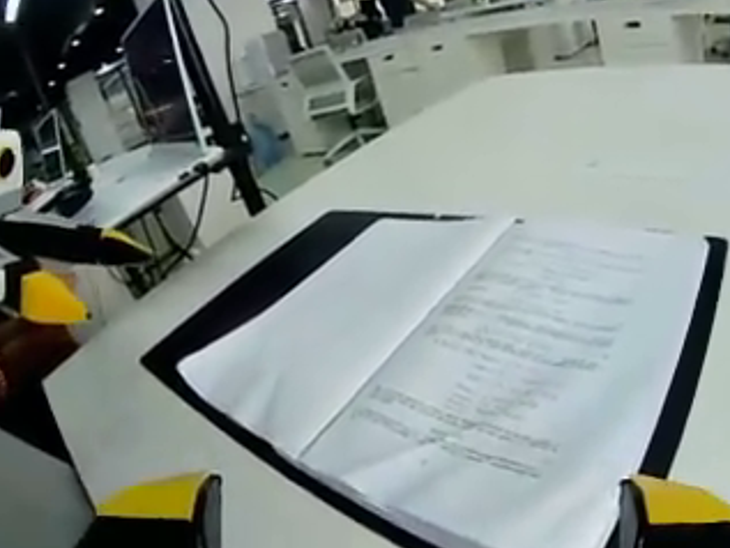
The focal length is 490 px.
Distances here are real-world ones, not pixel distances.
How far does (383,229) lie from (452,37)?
2.362 meters

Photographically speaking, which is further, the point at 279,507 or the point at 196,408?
the point at 196,408

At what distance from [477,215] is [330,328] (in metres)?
0.207

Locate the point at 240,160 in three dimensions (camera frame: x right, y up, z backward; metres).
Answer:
(-0.214, 0.193, -0.799)

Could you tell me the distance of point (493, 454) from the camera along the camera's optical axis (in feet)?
0.778

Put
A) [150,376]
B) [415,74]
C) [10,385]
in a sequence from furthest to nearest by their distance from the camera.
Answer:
[415,74]
[10,385]
[150,376]

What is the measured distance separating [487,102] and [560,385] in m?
0.792

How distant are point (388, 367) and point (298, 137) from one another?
12.060 ft

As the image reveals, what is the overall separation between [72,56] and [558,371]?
612.9cm

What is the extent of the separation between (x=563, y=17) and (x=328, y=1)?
12.466 ft

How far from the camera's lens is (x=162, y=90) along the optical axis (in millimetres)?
655

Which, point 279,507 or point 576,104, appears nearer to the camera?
point 279,507

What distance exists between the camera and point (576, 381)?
0.851 feet

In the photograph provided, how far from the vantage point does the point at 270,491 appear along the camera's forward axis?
0.281 meters

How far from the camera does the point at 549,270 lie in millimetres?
359

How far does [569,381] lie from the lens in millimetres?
262

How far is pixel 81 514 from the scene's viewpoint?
314 millimetres

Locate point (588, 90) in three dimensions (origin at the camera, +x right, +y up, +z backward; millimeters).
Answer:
(407, 343, -789)

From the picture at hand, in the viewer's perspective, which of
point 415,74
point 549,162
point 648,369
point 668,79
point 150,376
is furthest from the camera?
point 415,74

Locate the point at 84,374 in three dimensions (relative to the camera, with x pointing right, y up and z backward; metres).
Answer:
(-0.344, -0.119, -0.513)

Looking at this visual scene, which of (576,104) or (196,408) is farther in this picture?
(576,104)

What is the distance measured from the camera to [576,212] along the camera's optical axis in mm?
435

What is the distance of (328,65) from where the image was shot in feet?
10.570
